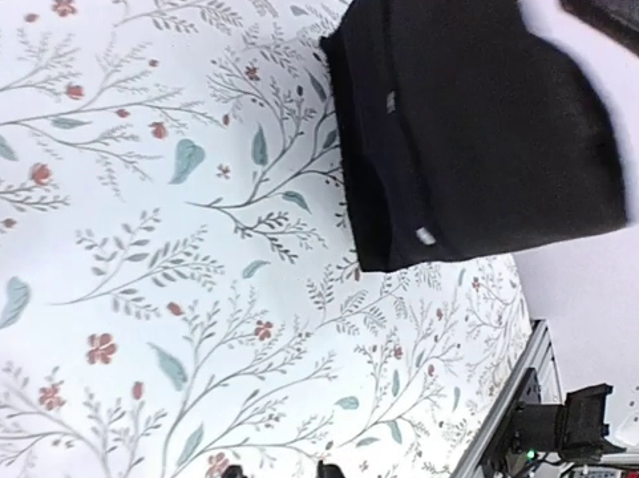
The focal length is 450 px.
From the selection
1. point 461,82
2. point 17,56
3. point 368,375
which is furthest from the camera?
point 368,375

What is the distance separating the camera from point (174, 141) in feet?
0.843

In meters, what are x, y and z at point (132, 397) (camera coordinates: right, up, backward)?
(-0.095, -0.081, -0.207)

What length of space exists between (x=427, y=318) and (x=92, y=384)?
0.303 metres

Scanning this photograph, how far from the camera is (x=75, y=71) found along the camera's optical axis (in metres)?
0.216

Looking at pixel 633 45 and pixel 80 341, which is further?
pixel 80 341

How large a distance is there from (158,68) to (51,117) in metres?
0.080

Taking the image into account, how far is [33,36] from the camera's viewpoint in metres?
0.200

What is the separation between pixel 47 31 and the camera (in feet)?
0.677

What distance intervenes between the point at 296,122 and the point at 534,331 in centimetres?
52.1

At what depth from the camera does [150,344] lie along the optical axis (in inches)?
8.72

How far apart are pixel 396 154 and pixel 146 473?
0.262m

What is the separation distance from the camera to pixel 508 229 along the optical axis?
266 millimetres

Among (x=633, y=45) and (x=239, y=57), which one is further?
(x=239, y=57)

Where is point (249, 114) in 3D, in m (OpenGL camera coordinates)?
(-0.048, 0.086, -0.303)

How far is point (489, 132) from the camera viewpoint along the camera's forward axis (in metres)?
0.247

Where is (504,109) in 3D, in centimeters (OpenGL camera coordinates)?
(10.5, 7.3, -23.6)

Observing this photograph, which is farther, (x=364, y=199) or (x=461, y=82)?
(x=364, y=199)

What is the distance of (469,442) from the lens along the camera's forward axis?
1.432 feet

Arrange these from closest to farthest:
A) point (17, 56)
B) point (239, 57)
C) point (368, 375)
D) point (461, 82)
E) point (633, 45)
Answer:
point (633, 45) → point (17, 56) → point (461, 82) → point (239, 57) → point (368, 375)

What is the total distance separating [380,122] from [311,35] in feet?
0.382

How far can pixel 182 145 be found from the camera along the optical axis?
260 millimetres

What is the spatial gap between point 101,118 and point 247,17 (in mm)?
159
